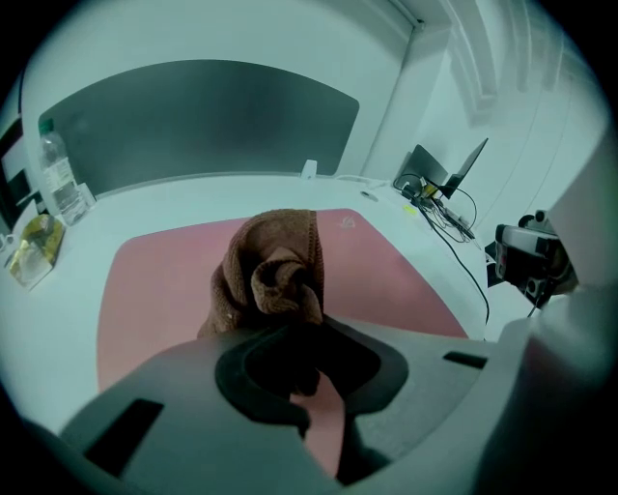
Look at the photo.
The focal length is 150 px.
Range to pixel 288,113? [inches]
10.0 in

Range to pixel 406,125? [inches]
20.7 in

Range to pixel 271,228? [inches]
4.0 in

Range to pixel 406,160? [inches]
23.1 in

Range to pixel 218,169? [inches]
11.0 in

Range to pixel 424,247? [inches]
12.2 in

